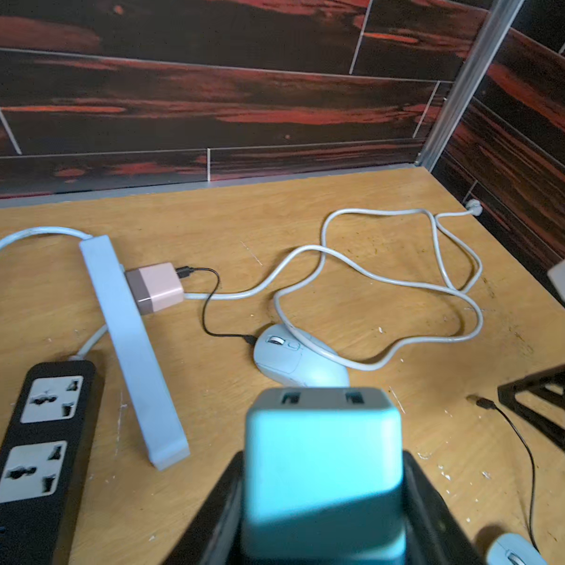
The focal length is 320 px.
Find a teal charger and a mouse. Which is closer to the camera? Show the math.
Teal charger: pixel (322, 475), depth: about 7.0 cm
Mouse: pixel (285, 359), depth: about 32.0 cm
Comparison: 7.0 < 32.0
Closer to the camera: teal charger
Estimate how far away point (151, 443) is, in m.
0.24
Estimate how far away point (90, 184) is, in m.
0.43
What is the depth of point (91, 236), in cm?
35.1
